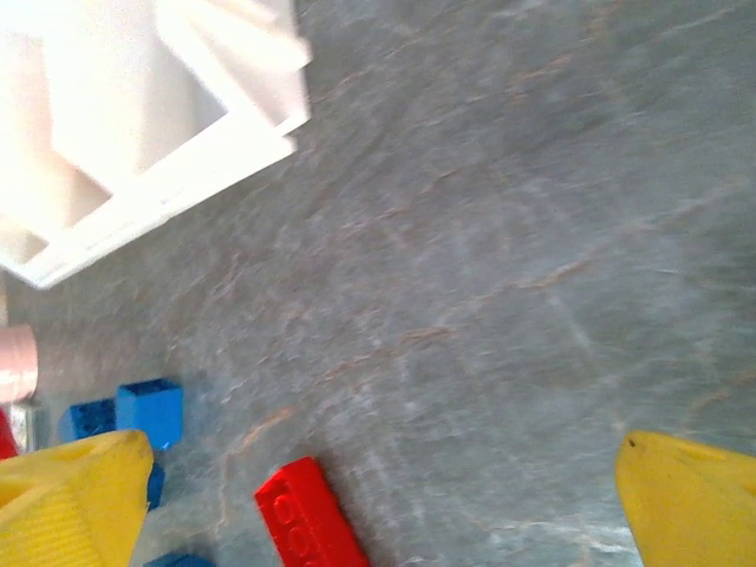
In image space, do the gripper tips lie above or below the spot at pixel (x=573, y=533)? above
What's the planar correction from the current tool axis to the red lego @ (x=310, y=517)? left: 3.4 cm and down: 11.8 cm
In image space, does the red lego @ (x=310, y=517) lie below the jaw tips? yes
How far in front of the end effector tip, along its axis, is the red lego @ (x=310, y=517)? roughly 7.3 cm
